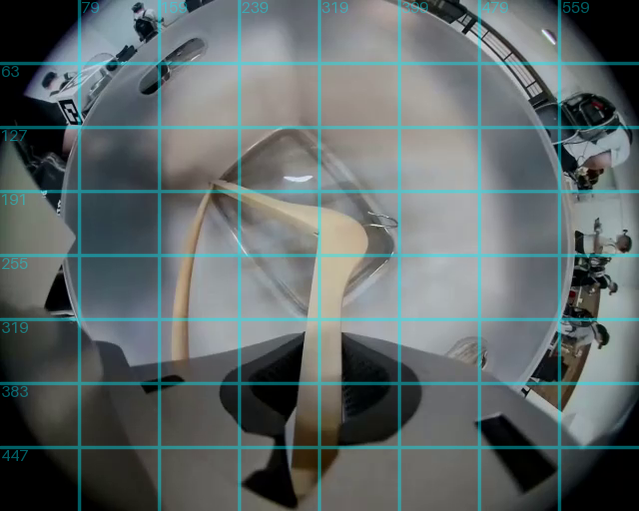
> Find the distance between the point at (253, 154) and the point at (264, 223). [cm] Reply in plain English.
Somewhere around 13.0 centimeters.
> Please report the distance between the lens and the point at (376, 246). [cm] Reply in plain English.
24.5 centimeters.
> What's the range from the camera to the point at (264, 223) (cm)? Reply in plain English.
Estimated at 24.2 centimeters.
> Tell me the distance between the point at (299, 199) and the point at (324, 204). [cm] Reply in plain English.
About 4.2 centimeters, straight-line.
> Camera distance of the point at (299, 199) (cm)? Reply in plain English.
Somewhere near 23.5 centimeters.
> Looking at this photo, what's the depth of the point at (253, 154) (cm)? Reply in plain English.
22.3 centimeters or so.
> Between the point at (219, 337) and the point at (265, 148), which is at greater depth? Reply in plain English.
Probably the point at (219, 337).
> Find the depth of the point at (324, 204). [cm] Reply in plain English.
23.6 centimeters, roughly.
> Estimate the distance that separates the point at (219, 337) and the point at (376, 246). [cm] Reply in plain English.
I get 36.2 centimeters.
